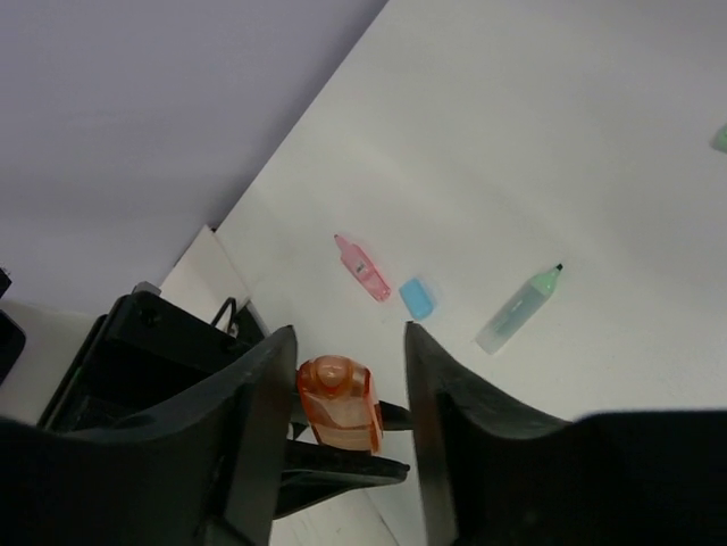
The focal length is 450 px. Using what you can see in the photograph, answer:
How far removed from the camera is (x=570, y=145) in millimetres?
426

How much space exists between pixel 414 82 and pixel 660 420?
22.82 inches

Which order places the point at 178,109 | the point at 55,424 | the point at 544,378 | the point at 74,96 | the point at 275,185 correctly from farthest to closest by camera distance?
the point at 275,185
the point at 178,109
the point at 74,96
the point at 544,378
the point at 55,424

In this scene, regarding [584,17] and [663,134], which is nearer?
[663,134]

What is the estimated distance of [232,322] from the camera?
0.630 m

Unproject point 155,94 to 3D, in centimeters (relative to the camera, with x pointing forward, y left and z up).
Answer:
(56.6, 26.8, 23.0)

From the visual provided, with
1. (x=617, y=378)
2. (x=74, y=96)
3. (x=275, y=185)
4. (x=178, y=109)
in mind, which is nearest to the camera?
(x=617, y=378)

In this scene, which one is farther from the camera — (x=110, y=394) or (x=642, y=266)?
(x=642, y=266)

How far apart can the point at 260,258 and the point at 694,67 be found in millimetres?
525

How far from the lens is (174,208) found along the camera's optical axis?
687 millimetres

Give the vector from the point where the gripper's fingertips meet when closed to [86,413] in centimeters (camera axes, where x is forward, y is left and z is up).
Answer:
(0.4, 9.1, -2.8)

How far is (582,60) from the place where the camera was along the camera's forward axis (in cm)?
44.0

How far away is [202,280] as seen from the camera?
2.291ft

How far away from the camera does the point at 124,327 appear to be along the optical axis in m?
0.169

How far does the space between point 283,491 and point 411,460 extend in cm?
27.3

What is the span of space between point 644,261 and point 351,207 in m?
0.324

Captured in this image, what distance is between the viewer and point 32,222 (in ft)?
1.936

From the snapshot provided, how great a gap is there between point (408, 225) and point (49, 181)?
1.514ft

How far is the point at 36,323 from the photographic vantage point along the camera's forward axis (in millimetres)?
173

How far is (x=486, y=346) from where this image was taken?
1.392ft

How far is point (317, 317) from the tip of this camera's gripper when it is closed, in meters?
0.408

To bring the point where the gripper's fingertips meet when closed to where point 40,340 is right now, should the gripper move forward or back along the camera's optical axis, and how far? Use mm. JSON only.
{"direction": "forward", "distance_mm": 24}

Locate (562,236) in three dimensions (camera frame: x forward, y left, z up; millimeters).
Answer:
(411, -181, 37)

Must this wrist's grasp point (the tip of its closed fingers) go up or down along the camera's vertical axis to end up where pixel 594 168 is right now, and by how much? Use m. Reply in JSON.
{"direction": "up", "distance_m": 0.118}

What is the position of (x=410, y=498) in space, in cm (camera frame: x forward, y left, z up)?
(43.2, -4.3, -21.5)

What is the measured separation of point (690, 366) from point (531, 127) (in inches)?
10.25

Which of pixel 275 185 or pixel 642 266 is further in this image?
pixel 275 185
